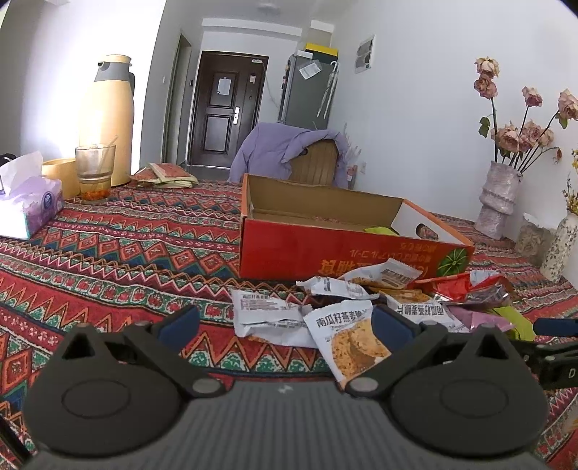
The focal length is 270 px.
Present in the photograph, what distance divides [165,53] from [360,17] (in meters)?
2.155

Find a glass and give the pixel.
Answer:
[95,171]

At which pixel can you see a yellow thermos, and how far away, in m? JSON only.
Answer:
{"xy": [108, 116], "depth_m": 0.449}

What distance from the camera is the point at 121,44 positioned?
1.787m

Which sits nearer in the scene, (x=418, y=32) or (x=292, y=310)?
(x=292, y=310)

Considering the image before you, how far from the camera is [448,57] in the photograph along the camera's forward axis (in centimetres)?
97.5

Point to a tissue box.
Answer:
[29,206]

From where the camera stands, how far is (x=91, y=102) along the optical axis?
41.9 cm

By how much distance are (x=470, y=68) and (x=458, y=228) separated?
2.823 ft

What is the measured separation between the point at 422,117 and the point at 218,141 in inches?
152.10

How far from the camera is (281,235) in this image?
0.889 ft

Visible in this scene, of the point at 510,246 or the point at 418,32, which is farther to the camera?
the point at 418,32

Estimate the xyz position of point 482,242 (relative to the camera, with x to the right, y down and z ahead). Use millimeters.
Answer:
(547, 3, 609)

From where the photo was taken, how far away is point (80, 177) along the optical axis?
0.384 m

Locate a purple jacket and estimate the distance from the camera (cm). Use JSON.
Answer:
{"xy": [289, 152], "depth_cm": 120.4}

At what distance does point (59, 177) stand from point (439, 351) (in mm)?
597

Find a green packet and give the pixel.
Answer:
[378,229]

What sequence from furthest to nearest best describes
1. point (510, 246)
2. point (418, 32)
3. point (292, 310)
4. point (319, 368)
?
1. point (418, 32)
2. point (510, 246)
3. point (292, 310)
4. point (319, 368)

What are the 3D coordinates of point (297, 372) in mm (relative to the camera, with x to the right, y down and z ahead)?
(8, 99, 187)

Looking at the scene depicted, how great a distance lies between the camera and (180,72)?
10.493 feet

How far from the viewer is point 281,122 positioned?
2927 mm

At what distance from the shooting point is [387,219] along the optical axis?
0.538m

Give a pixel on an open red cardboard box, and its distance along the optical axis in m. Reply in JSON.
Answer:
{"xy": [325, 250], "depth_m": 0.286}
